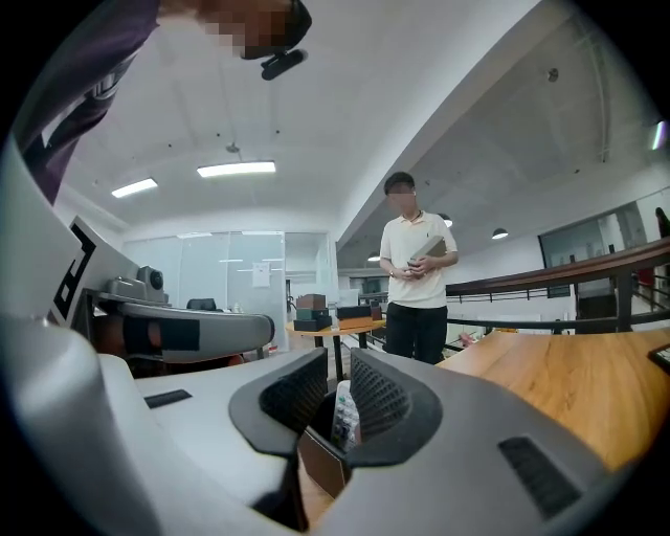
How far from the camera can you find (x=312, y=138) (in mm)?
2115

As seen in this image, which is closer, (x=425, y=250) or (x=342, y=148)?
(x=425, y=250)

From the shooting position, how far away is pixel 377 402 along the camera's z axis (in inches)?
2.85

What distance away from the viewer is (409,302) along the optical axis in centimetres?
83.7

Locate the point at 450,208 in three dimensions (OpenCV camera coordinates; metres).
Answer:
(2.735, -1.432, 3.171)

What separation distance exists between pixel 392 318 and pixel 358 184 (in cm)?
192.3

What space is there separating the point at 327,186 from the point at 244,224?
187.4 cm

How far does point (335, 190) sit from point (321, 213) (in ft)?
1.991

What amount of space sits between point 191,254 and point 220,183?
1559mm

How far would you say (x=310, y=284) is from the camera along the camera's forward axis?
3534 mm

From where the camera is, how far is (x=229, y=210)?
2.831m

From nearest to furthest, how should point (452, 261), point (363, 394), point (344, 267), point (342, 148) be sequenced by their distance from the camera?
point (363, 394), point (452, 261), point (342, 148), point (344, 267)

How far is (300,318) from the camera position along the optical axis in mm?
1089

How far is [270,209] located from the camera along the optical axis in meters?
2.989

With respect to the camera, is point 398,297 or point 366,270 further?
point 366,270

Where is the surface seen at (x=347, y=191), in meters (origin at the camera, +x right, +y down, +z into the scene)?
(0.184, -1.335, 2.553)

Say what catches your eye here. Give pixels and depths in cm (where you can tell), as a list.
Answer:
- container (320,460)
- remote (344,414)
- white shirt (418,292): 81.8 cm

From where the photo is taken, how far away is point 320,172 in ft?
9.091
